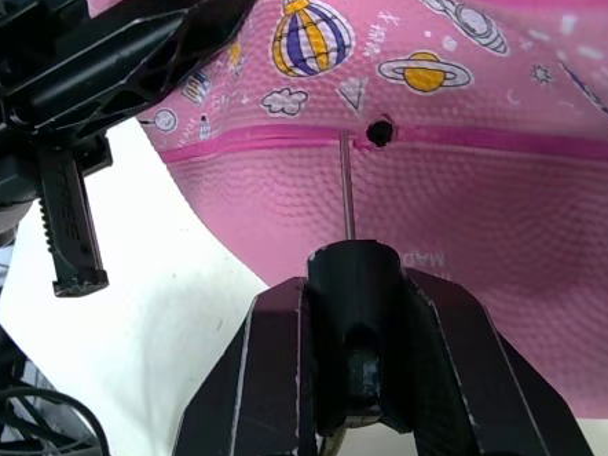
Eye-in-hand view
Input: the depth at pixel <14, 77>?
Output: Around 6 in.
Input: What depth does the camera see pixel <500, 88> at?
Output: Around 4 in.
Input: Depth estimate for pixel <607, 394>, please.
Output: Around 4 in.
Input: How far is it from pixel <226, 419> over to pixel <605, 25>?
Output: Around 3 in.
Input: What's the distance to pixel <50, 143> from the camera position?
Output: Around 6 in.
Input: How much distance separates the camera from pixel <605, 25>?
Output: Around 3 in.
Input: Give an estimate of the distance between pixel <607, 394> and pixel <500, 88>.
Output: Around 3 in.
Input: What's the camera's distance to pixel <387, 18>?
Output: Around 5 in.
